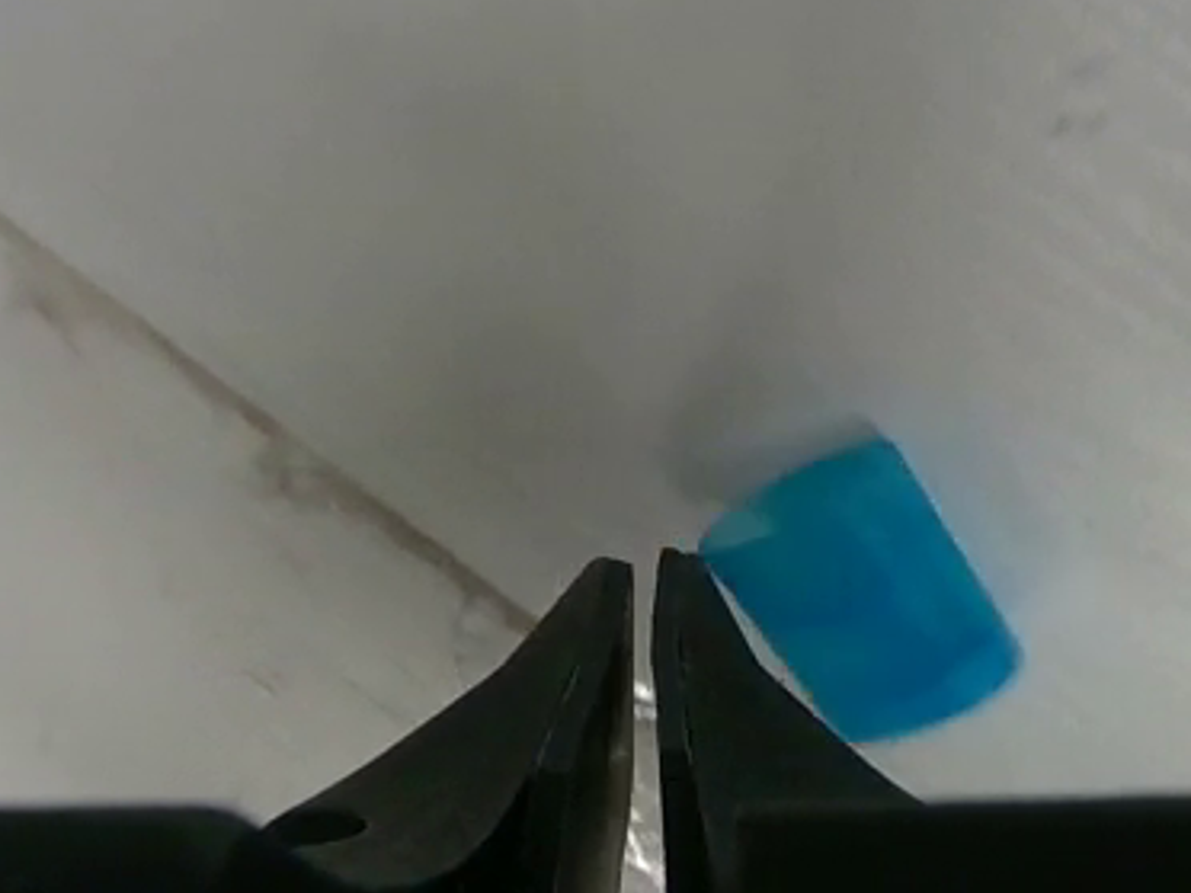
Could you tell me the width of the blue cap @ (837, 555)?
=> 0.024 metres
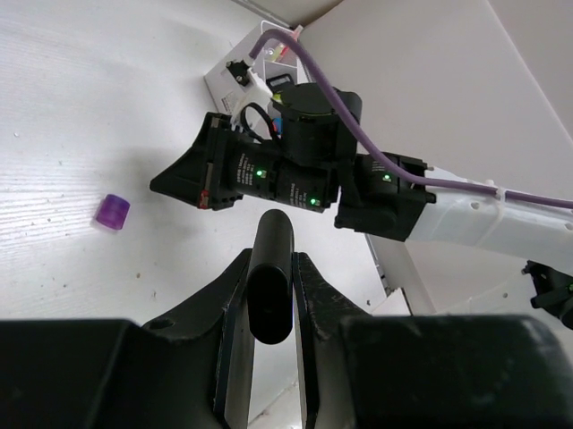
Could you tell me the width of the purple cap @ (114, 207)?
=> 0.025 metres
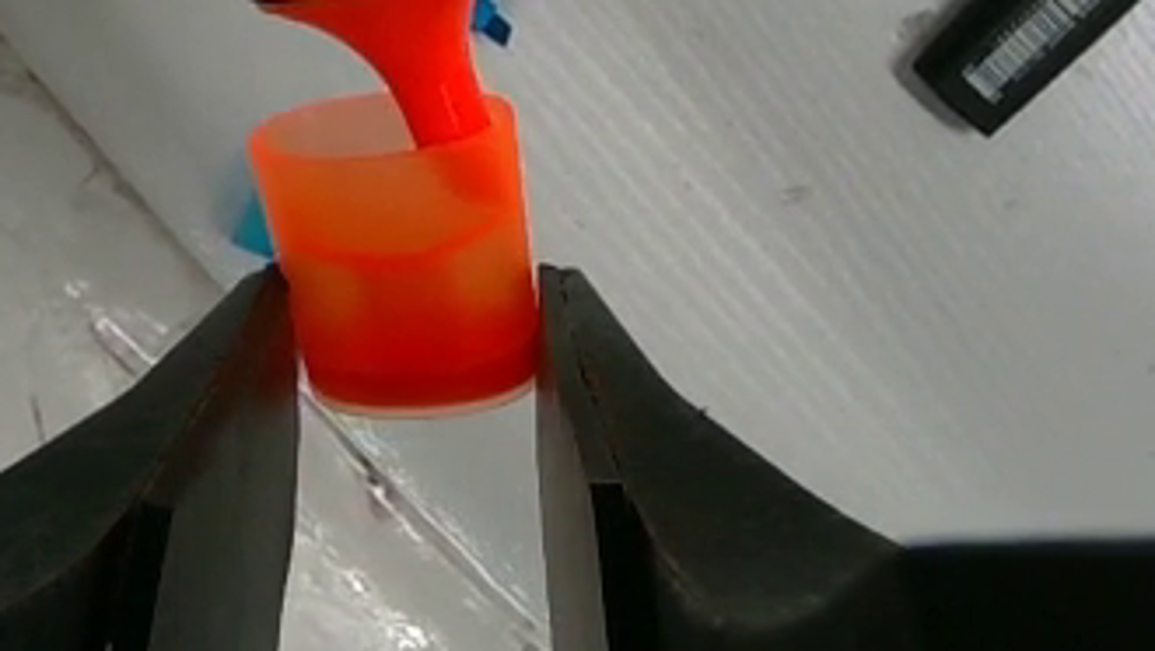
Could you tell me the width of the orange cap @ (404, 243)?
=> 0.025 metres
